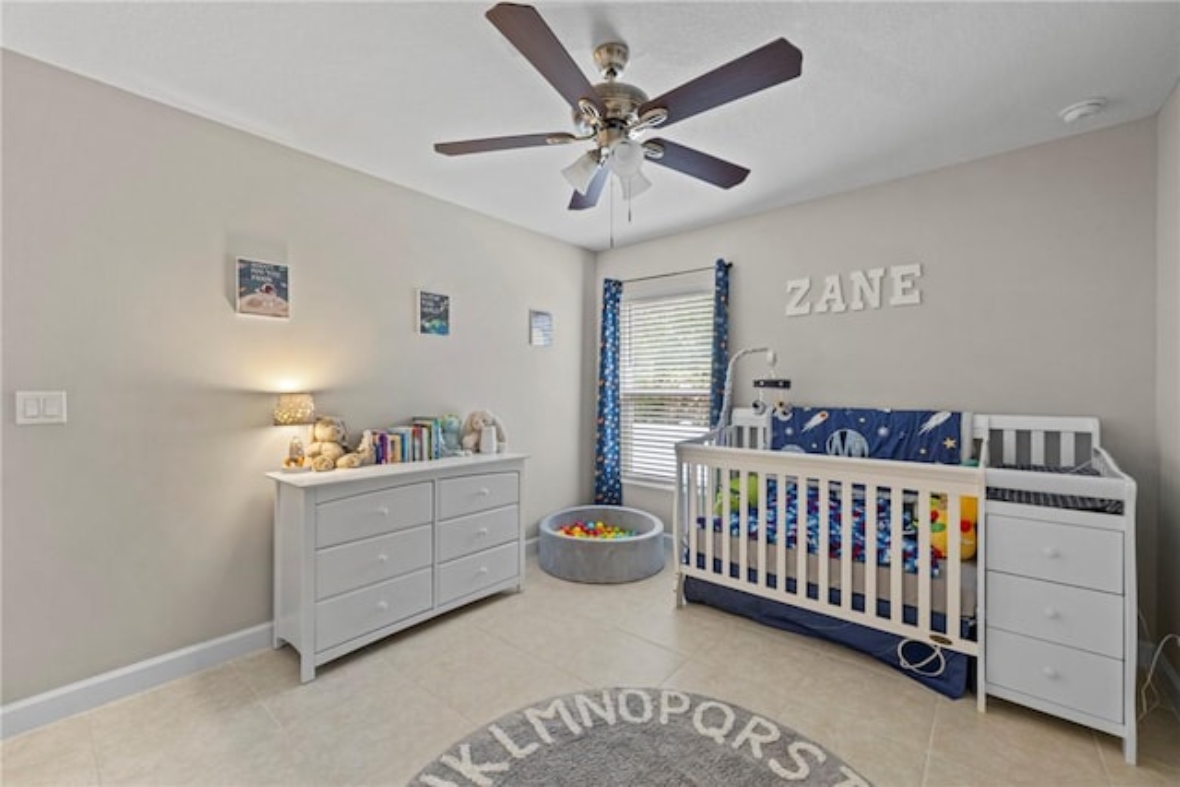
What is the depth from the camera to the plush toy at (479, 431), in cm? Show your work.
Edges: (462, 432), (505, 432)
Physical size parallel to the image plane ~ 26.8 cm
Size in pixels = 505 - 462 = 43 px
Focal length ~ 500 px
Distance = focal length * physical size / size in pixels = 500 * 26.8 / 43 = 311.6 cm
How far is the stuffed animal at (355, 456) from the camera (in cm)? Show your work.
Edges: (374, 431), (338, 469)
Physical size parallel to the image plane ~ 25.9 cm
Size in pixels = sqrt((374 - 338)**2 + (469 - 431)**2) = 52 px
Distance = focal length * physical size / size in pixels = 500 * 25.9 / 52 = 249.0 cm
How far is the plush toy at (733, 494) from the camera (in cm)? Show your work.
Edges: (715, 494), (758, 494)
Physical size parallel to the image plane ~ 23.1 cm
Size in pixels = 758 - 715 = 43 px
Distance = focal length * physical size / size in pixels = 500 * 23.1 / 43 = 268.6 cm
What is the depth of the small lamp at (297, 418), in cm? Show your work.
Edges: (294, 392), (294, 468)
Physical size parallel to the image plane ~ 35.1 cm
Size in pixels = 468 - 392 = 76 px
Distance = focal length * physical size / size in pixels = 500 * 35.1 / 76 = 230.9 cm
